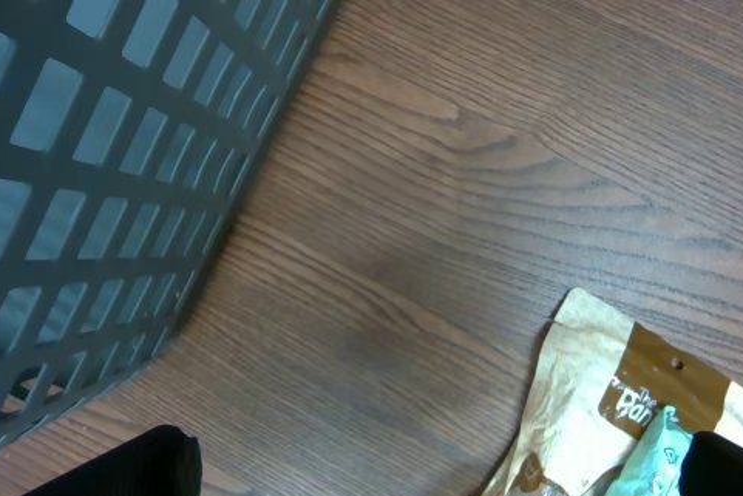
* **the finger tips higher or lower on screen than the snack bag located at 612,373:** lower
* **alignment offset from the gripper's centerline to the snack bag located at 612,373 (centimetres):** right 10 / down 10
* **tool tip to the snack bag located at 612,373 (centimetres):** 22
